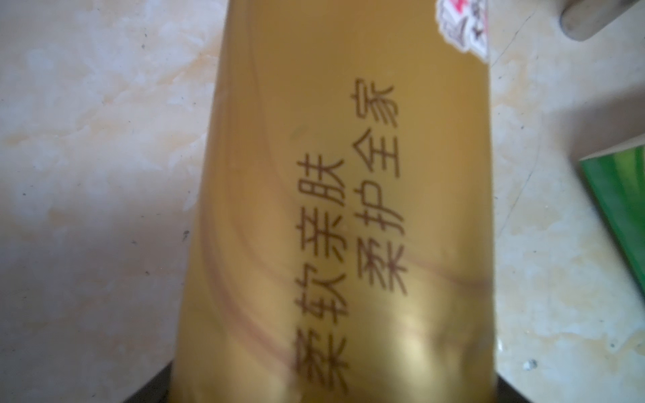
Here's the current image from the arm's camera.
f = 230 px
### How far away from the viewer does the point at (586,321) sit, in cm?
It's about 12.9 cm away.

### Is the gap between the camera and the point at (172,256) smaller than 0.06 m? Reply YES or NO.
NO

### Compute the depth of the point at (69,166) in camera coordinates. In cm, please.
Looks like 14.0 cm.

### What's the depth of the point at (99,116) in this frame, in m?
0.143 m.

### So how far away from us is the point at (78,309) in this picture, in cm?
Depth: 13.0 cm.

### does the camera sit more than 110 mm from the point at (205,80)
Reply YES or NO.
YES

